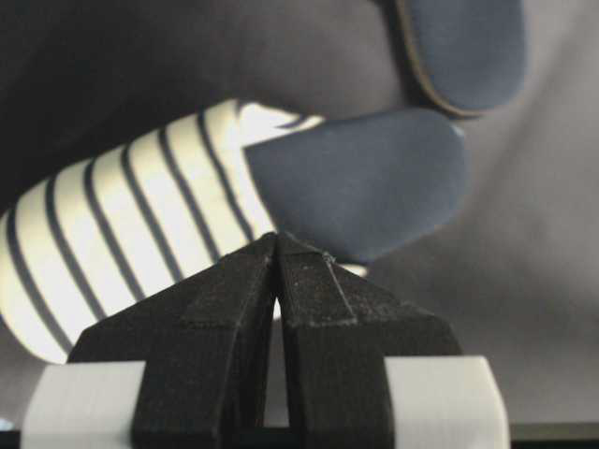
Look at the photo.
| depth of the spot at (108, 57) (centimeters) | 29.6 |
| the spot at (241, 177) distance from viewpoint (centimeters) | 29.3 |
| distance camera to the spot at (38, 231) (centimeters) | 27.0 |
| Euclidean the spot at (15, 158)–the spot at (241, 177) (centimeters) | 10.9 |
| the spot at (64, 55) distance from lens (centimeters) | 29.1 |
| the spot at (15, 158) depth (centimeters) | 28.5 |
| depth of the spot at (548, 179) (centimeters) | 36.3 |
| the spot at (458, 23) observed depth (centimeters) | 33.0 |
